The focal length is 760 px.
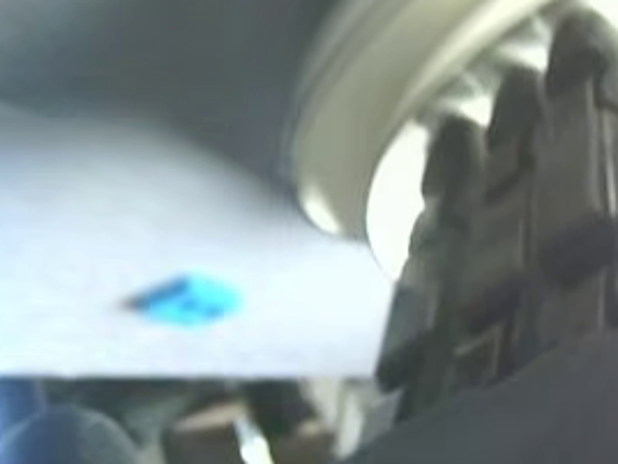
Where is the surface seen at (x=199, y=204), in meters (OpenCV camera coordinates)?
(-0.034, -0.009, 0.249)

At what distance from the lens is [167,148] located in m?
0.212

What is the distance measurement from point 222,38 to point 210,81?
1.6 cm

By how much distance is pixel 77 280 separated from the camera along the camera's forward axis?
275 millimetres

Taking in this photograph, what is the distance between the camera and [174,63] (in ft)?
0.582

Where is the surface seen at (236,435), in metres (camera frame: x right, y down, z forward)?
(-0.232, 0.661, 2.500)

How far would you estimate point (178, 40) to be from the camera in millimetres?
170

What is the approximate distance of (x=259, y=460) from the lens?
8.131 ft

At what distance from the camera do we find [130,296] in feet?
1.004

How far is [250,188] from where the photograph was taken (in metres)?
0.249

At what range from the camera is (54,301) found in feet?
0.936

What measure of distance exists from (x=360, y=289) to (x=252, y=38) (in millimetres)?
241

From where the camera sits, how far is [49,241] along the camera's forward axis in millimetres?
240

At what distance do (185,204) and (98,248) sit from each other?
1.32 inches

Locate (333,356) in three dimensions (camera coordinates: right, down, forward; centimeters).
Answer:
(1.8, 9.0, 54.5)
